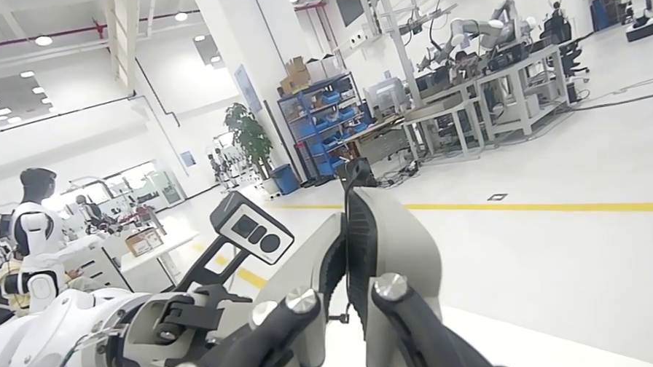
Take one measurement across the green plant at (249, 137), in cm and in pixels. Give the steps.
Physical span ≈ 116.5 cm
Opposite edges: (227, 109), (269, 163)
Span in pixels = √((269 − 227)² + (163 − 109)²) = 68 px
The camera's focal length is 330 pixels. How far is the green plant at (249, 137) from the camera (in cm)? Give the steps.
Depth = focal length × physical span ÷ span in pixels = 330 × 116.5 ÷ 68 = 565.4 cm
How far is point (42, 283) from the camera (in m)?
2.254
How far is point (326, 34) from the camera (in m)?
7.237
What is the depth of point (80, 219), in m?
5.403
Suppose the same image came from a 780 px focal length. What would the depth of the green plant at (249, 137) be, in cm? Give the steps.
Depth = focal length × physical span ÷ span in pixels = 780 × 116.5 ÷ 68 = 1336.3 cm
